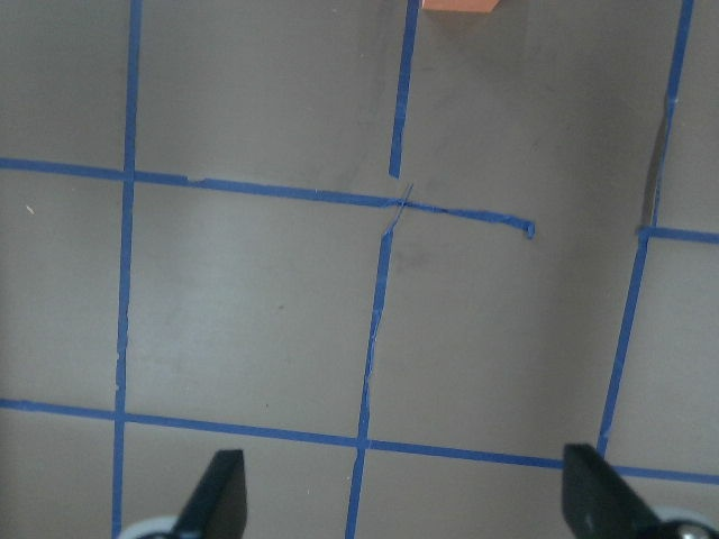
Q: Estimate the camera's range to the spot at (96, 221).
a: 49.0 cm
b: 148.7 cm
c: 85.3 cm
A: a
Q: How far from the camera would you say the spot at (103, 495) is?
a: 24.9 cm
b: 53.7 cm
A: b
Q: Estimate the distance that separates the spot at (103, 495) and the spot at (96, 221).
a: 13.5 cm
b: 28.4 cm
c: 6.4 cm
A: b
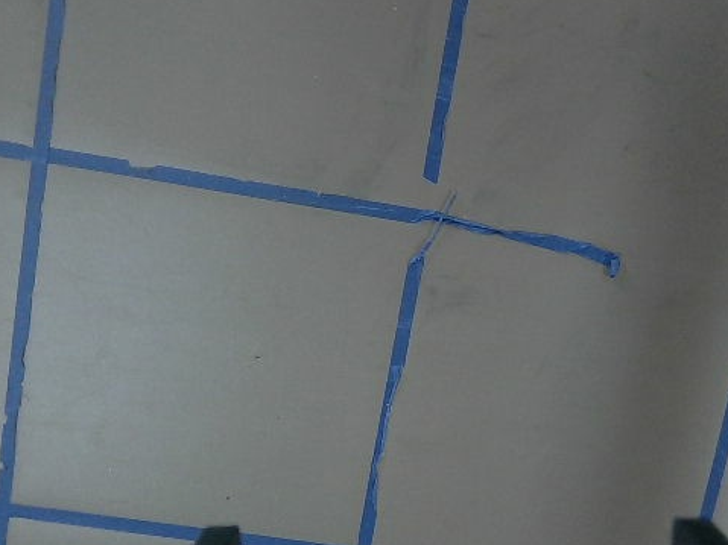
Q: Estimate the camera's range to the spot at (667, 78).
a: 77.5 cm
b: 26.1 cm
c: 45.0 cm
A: c
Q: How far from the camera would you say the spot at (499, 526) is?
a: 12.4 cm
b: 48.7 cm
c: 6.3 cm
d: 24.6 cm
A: b
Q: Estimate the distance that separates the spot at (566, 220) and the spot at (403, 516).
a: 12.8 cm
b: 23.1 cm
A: b
